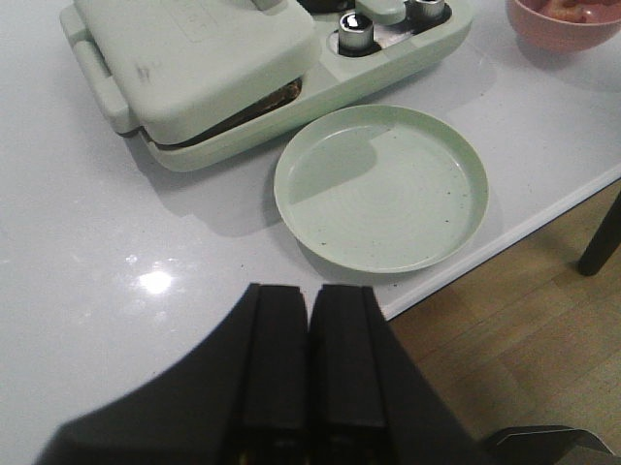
The spot at (429, 27) is at a depth of 470 mm.
Looking at the spot at (531, 420) and the spot at (74, 16), the one further back is the spot at (531, 420).
Between the spot at (405, 19) and the spot at (74, 16), the distance is 321 mm.
The distance from the camera to the spot at (256, 268) is 398 mm.
The distance between the lens and the spot at (100, 280) is 399 mm.
Relative to the camera, the spot at (18, 338) sits at a depth of 374 mm.
The depth of the spot at (405, 19) is 476 mm.
The real-world distance between the spot at (18, 338) and the spot at (256, 268) is approximately 191 mm.
